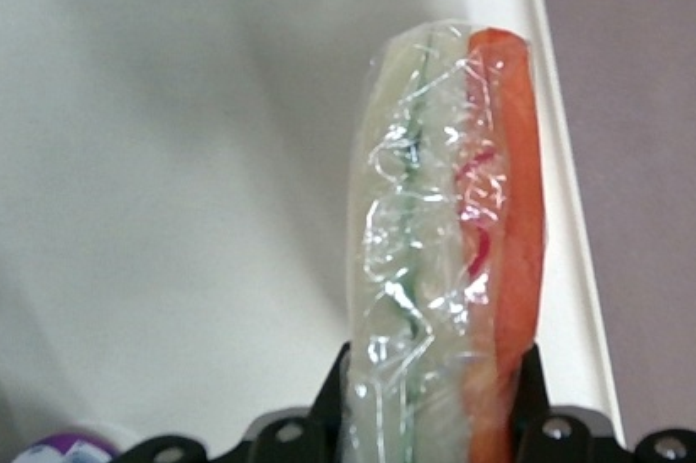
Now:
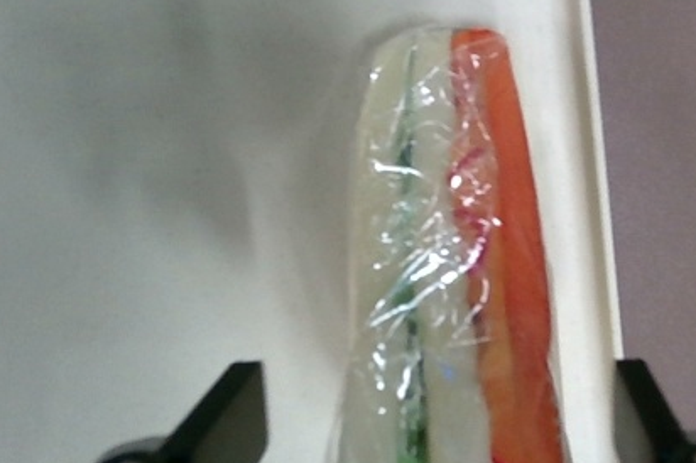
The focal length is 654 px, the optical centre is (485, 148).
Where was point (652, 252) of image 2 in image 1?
[607, 157]
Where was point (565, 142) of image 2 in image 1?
hidden
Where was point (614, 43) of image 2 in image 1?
out of view
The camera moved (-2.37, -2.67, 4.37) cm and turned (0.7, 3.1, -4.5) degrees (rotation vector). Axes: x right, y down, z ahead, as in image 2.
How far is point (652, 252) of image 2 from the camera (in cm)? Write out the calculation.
Match in image 1: (607, 157)
Lens distortion: small
Corrected for the turn = (607, 157) rotated by (-0.7, -3.1, 4.5) degrees = (569, 173)
Disparity in x = 569 - 652 = -83 px
Pixels from centre = 569 - 485 = 84 px
Depth = (focal length * move right - pixels from centre * move ahead) / disparity = (654 * (-2.37) - 84 * 4.37) / (-83) = (-1549.98 - 367.08) / (-83) = -1917.06 / (-83) = 23.1 cm
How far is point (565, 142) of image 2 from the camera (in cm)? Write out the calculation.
Match in image 1: hidden, so can't triangulate
Depth: about 21.9 cm
